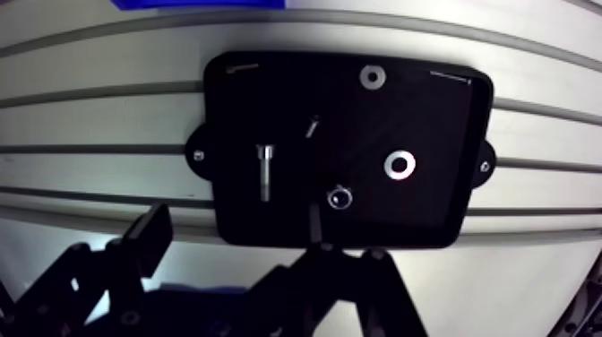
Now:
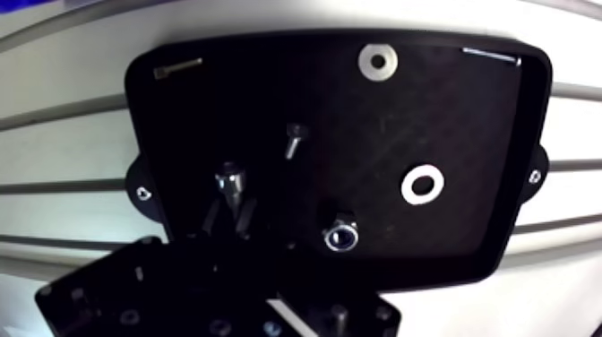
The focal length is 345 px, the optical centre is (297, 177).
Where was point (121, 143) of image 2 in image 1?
[183, 118]
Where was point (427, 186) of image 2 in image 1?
[403, 166]
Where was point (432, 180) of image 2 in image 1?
[406, 161]
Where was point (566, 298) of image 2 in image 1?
[521, 279]
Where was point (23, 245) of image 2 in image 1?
[68, 201]
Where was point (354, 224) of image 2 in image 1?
[349, 188]
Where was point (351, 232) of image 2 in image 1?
[347, 194]
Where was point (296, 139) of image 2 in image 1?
[315, 123]
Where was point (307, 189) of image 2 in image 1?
[318, 161]
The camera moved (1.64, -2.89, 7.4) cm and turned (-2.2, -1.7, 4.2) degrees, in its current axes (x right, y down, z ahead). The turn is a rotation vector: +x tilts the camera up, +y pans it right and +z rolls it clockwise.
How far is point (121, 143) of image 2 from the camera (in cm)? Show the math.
In image 1: (183, 118)
Lens distortion: too large to triangulate
Depth: about 17.1 cm
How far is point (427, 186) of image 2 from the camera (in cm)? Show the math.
In image 1: (403, 166)
Lens distortion: too large to triangulate
Depth: about 17.6 cm
